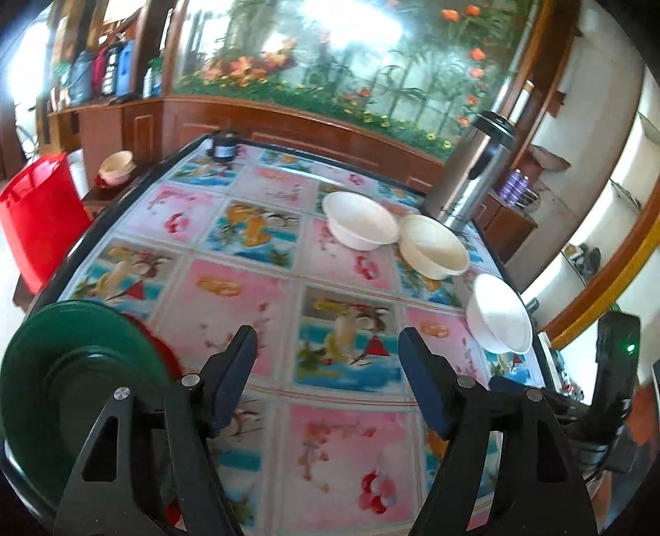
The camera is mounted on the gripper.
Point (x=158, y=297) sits 23.7 cm from the camera.
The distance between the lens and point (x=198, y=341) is 22.4 cm.
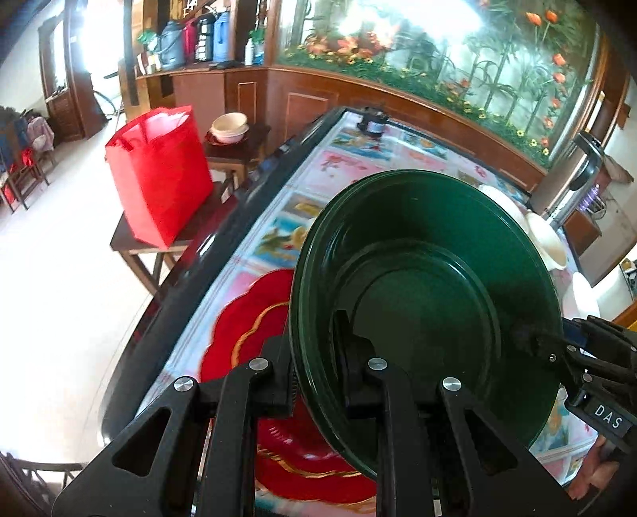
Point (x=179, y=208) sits 53.8 cm from the camera.
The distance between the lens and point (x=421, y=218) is 15.1 cm.
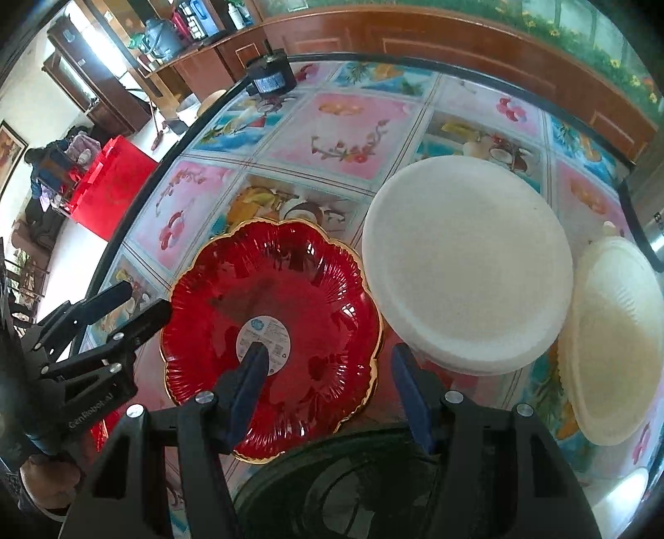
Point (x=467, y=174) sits 13.9 cm from the camera.
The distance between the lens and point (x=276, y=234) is 17.6 cm.
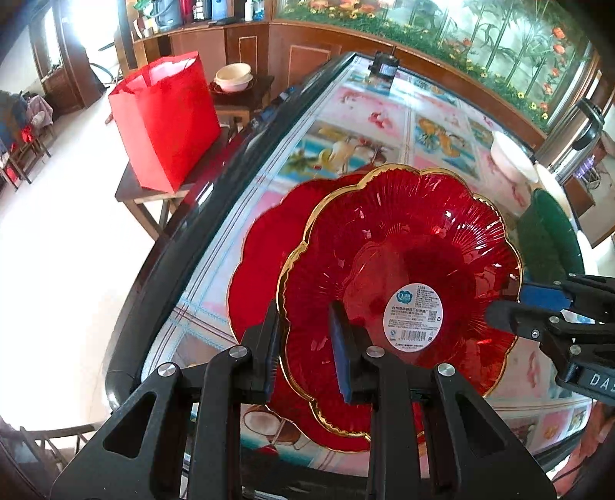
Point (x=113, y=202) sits 102.0 cm from the camera.
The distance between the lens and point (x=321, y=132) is 27.6 cm.
